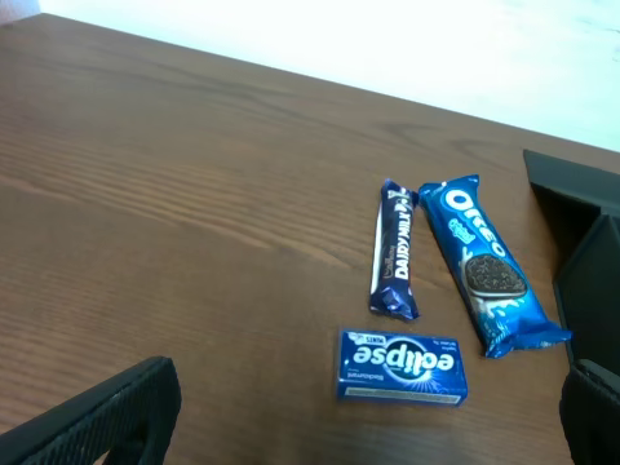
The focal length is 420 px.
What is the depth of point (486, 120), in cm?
59.3
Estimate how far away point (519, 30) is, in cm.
53.7
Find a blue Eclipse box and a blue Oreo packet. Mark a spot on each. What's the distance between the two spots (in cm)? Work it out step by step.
Blue Eclipse box: at (397, 367), depth: about 24.5 cm
Blue Oreo packet: at (514, 327), depth: about 27.0 cm
Difference across the image: about 8.0 cm
Depth difference = 27.0 - 24.5 = 2.5 cm
Total distance = sqrt(difference across the image^2 + depth difference^2) = sqrt(8.0^2 + 2.5^2) = 8.4 cm
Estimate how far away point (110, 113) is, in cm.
43.0
